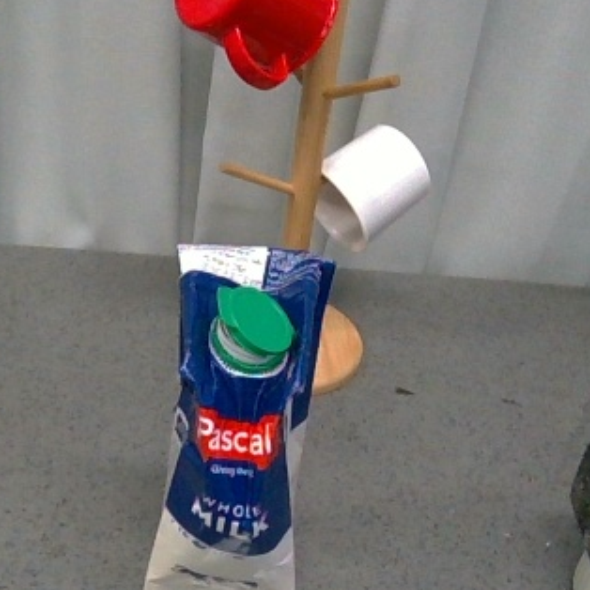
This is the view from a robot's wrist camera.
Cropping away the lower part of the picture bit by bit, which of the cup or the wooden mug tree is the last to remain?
the cup
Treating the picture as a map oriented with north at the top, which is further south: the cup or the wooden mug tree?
the wooden mug tree
